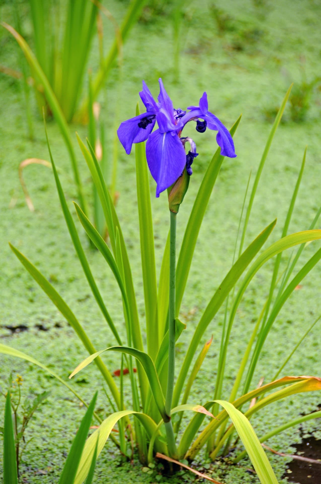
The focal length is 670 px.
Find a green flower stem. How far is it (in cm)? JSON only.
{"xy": [170, 335], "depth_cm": 70.8}
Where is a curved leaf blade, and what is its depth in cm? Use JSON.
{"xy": [197, 220], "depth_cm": 74.3}
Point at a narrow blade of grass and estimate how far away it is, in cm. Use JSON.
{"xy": [81, 249], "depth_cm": 77.9}
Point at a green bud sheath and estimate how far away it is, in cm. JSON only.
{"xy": [178, 191], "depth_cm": 62.9}
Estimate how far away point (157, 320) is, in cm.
78.7
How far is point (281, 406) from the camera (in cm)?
95.5
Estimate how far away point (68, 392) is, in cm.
99.6
